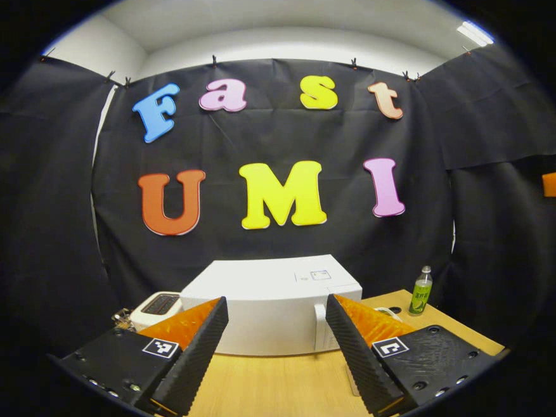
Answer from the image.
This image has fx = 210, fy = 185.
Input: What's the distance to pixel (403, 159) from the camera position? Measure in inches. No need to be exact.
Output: 31 in
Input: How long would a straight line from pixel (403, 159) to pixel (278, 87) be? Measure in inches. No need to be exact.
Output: 27 in
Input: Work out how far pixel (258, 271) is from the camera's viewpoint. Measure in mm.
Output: 481 mm
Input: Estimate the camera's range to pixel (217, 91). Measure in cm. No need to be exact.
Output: 75 cm
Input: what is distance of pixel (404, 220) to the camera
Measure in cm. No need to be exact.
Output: 77 cm
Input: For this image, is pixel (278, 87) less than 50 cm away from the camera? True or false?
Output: false
